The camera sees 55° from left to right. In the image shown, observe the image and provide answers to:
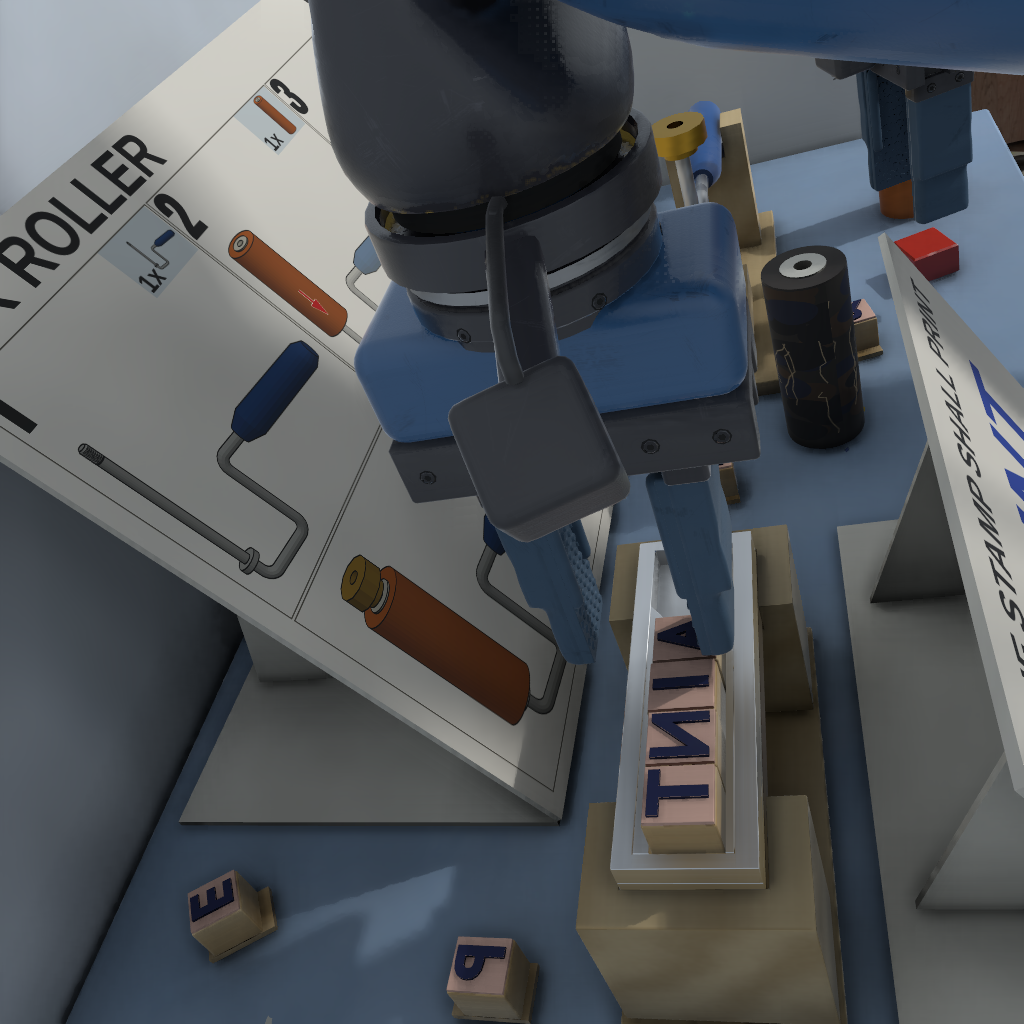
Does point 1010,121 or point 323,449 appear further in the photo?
point 1010,121

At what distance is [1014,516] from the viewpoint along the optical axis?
0.29m

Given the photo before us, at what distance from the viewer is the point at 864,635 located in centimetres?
42.2

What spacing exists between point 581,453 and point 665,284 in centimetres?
7.7

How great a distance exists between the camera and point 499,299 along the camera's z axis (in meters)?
0.17

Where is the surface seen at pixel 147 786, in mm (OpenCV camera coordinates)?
(-178, 134, 477)

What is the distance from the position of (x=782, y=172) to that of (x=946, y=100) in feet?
0.90

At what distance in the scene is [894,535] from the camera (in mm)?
406

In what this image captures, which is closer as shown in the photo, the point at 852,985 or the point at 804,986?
the point at 804,986

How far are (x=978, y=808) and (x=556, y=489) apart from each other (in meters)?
0.20

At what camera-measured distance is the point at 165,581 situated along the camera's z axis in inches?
20.05

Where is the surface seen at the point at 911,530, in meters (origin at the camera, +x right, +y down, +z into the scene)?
(0.164, 0.008, 0.401)

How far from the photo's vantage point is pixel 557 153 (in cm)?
19.5

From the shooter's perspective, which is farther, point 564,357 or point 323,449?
point 323,449

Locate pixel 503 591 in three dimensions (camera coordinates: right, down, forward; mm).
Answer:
(-4, 36, 440)

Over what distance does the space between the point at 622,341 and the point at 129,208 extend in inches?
10.34

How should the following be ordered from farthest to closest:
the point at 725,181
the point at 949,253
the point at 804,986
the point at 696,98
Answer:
1. the point at 696,98
2. the point at 725,181
3. the point at 949,253
4. the point at 804,986

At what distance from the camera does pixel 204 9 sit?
2.017 ft

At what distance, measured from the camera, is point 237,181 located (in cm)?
45.0

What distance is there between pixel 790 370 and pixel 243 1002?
380 millimetres

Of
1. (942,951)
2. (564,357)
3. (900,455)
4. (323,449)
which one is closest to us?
(564,357)

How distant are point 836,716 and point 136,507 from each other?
0.28 metres

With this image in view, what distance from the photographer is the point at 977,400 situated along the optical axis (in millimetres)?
338
